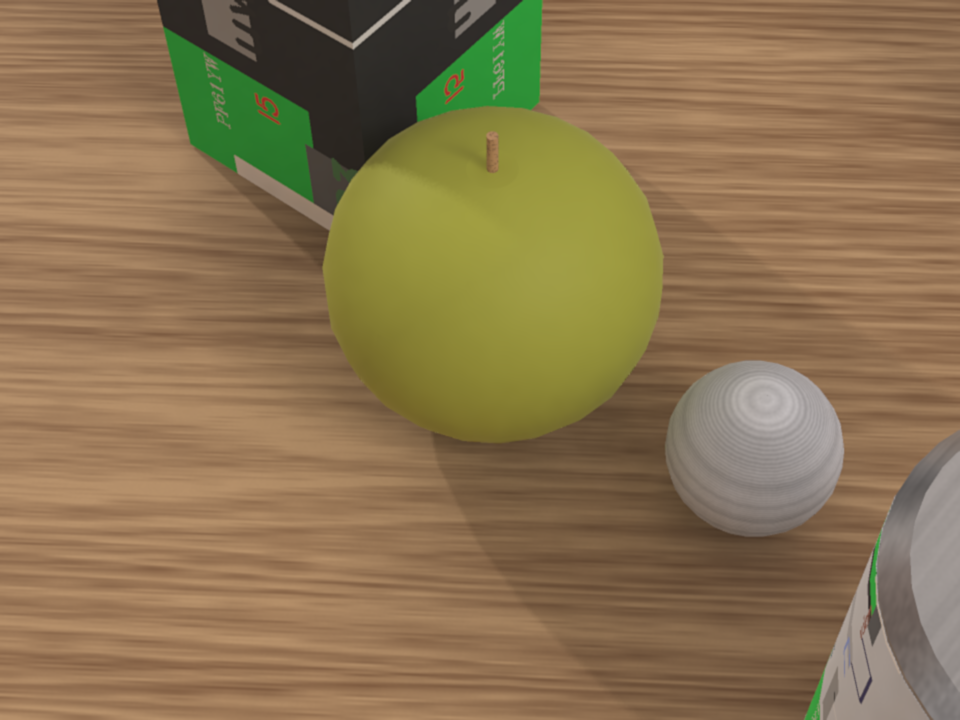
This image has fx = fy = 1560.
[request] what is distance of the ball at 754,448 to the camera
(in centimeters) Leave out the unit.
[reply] 33.3
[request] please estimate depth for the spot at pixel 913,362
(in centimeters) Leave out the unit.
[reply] 39.0
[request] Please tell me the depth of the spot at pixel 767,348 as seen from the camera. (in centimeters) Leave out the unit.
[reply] 39.3
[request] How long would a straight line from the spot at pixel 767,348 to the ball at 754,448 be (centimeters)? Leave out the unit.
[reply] 6.6
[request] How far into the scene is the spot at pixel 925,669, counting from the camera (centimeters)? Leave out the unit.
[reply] 22.6
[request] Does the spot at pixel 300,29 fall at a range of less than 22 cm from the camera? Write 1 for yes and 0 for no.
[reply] 0
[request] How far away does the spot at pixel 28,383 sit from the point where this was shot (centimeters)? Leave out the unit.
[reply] 39.0
